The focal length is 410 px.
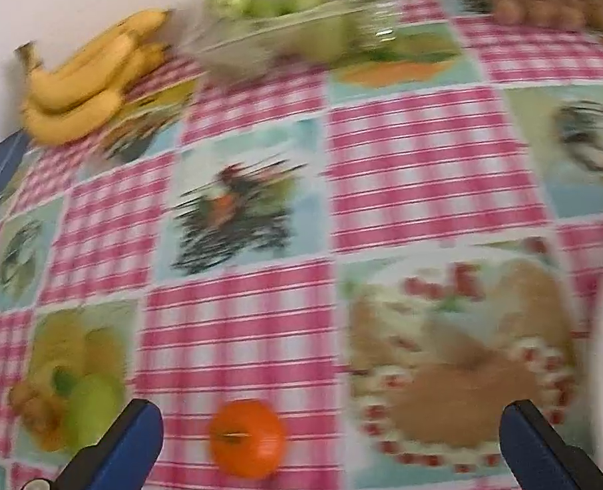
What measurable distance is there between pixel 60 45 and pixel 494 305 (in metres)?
0.542

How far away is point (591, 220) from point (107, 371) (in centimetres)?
29.9

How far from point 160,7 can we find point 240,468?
1.504 feet

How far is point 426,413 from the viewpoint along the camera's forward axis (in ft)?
0.529

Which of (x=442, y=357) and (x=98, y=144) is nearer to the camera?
(x=442, y=357)

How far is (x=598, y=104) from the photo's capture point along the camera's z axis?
0.720 feet

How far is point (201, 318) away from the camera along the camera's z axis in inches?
8.80

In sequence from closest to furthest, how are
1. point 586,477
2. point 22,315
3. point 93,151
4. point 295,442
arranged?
point 586,477
point 295,442
point 22,315
point 93,151

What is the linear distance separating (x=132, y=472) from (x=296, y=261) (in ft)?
0.505

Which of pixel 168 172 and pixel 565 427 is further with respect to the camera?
pixel 168 172

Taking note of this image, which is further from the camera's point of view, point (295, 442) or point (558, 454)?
point (295, 442)

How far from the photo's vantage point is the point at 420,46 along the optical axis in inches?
12.06

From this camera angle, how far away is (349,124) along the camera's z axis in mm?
270

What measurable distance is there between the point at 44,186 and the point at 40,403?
0.837 feet

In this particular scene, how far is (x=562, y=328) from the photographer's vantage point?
0.160m

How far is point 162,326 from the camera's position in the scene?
23.0 centimetres

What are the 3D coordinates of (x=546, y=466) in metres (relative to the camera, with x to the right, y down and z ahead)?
(0.055, 0.048, 0.069)

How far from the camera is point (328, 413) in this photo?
17.5 centimetres

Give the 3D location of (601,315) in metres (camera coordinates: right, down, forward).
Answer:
(0.119, 0.025, 0.129)

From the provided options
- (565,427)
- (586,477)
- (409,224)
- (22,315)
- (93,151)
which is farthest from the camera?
(93,151)

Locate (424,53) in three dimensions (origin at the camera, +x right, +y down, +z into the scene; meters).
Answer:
(0.097, -0.158, 0.296)

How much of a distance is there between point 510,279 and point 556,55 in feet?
0.692

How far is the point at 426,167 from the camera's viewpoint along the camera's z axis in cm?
23.2
